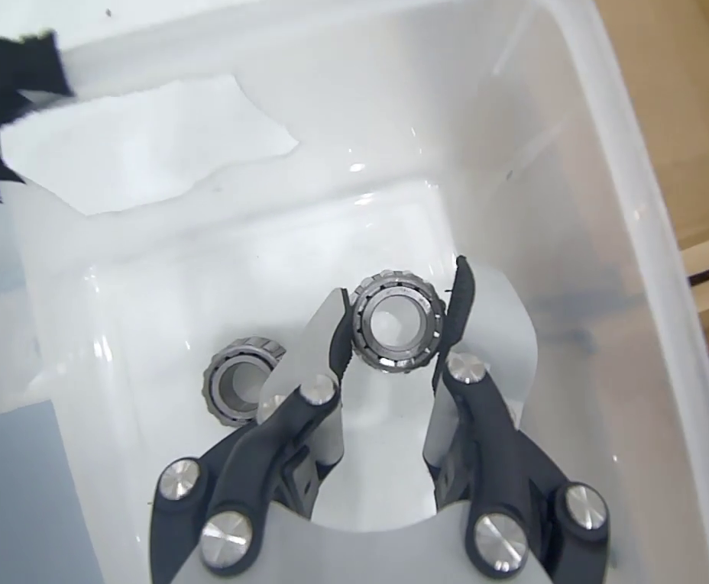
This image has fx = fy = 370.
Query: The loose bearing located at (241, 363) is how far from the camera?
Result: Depth: 15.5 cm.
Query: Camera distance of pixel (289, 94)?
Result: Maybe 9.9 cm.
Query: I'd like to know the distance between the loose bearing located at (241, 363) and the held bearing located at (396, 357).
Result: roughly 6.9 cm
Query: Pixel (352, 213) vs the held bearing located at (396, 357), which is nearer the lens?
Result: The closer one is the held bearing located at (396, 357).
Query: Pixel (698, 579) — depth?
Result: 7.1 cm or so.
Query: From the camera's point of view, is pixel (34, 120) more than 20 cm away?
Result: no
